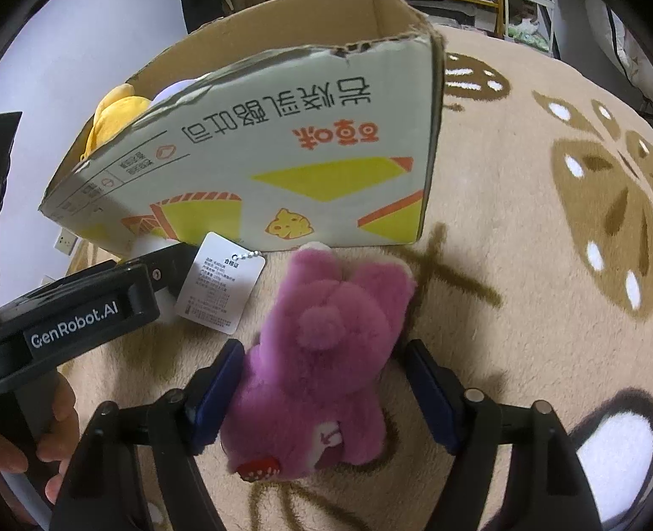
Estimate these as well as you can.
Which is nearest the camera out of the spot at (x=457, y=428) and the spot at (x=514, y=247)?
spot at (x=457, y=428)
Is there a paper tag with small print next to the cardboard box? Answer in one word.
Yes
How far is the spot at (x=474, y=129) from where the picture was taken (centimetres)? Leave out the unit.
15.7
If I'm looking through this camera, how far away is the purple fuzzy plush animal located at (x=325, y=358) (centimetres)? Leave out the unit.
8.3
Between the spot at (x=516, y=142) and the spot at (x=211, y=458), which is at greater depth?
spot at (x=516, y=142)
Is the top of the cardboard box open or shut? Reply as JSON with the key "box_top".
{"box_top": "open"}
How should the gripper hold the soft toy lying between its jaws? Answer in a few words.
Gently, around its soft body
